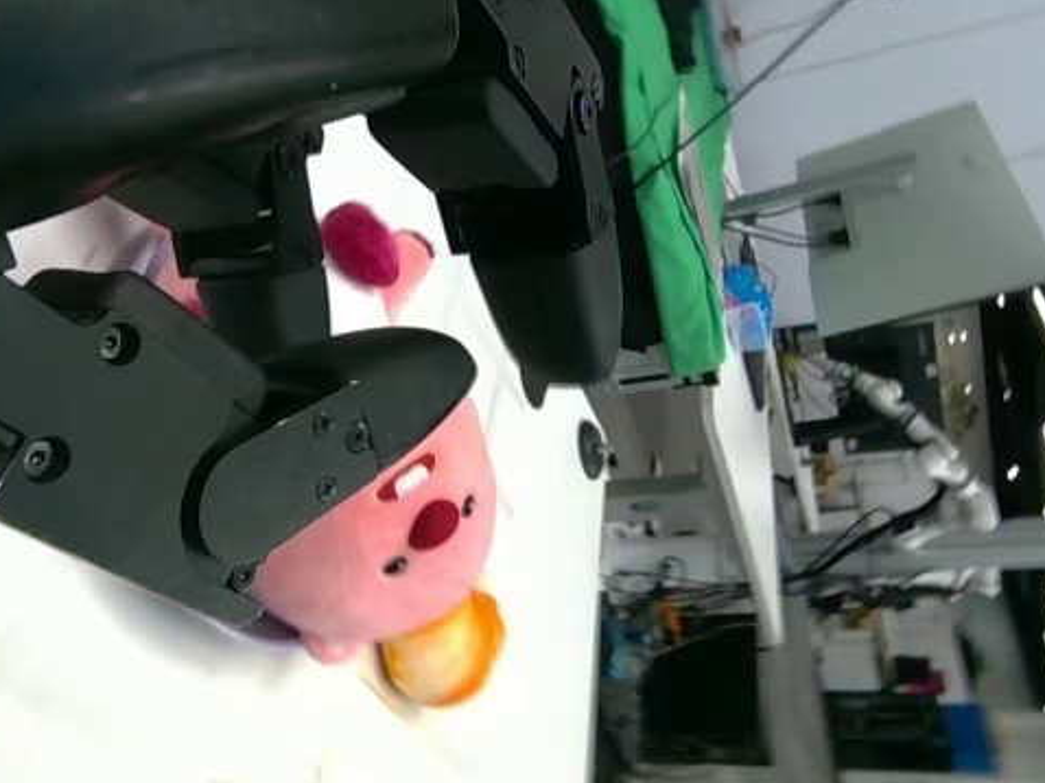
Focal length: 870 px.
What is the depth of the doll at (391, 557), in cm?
34.0
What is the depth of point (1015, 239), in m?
1.338
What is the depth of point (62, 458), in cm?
8.2
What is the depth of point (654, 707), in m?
2.569
